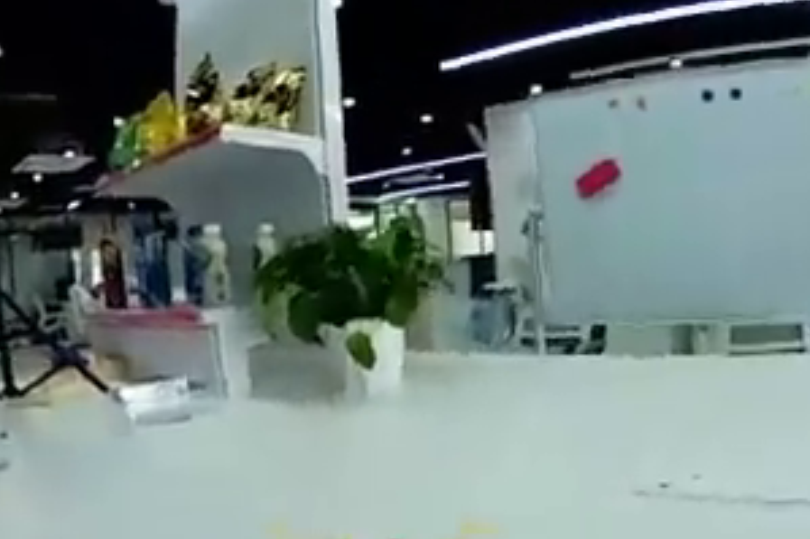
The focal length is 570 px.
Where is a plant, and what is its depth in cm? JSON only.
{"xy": [334, 274], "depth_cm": 96.4}
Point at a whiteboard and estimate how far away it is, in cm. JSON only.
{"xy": [743, 207], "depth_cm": 111.5}
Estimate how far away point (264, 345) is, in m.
1.15
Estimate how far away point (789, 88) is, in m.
1.01
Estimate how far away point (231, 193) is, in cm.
149.4
